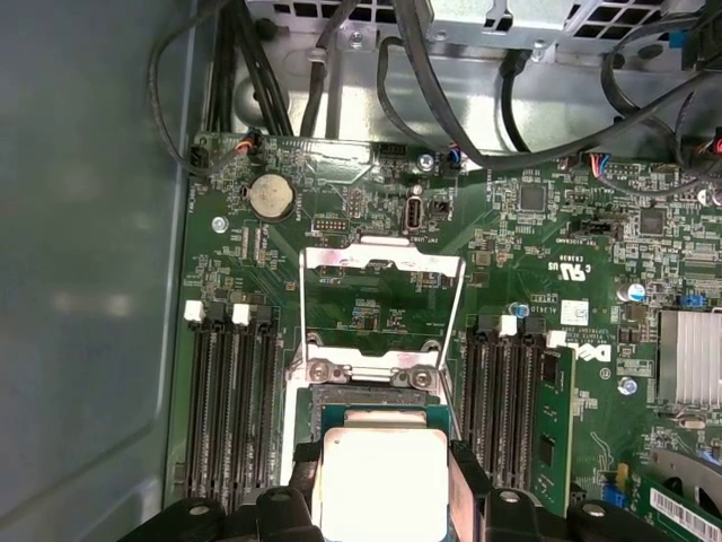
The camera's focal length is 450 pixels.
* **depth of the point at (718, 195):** 21.3 cm.
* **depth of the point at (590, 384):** 20.8 cm.
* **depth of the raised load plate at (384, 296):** 20.9 cm.
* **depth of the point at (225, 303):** 20.7 cm.
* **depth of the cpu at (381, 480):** 14.5 cm.
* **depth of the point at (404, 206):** 20.9 cm.
